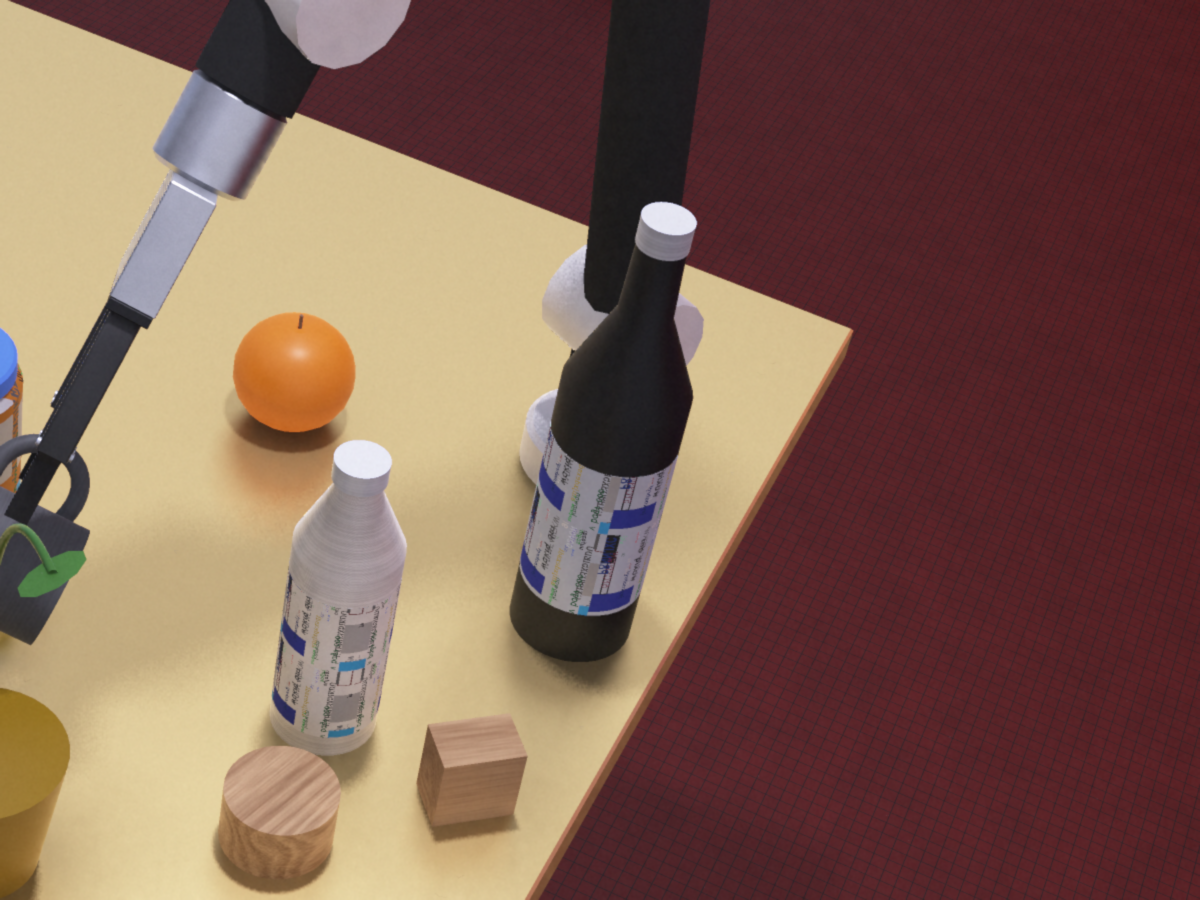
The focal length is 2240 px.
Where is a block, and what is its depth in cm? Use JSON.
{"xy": [471, 769], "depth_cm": 121.3}
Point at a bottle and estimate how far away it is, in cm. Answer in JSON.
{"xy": [609, 459], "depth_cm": 125.1}
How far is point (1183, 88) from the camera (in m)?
3.804
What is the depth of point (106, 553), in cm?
135.0
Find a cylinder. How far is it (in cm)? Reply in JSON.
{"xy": [278, 812], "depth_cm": 117.7}
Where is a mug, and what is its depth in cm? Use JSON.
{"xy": [21, 553], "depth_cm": 112.7}
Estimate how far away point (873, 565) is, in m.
2.711
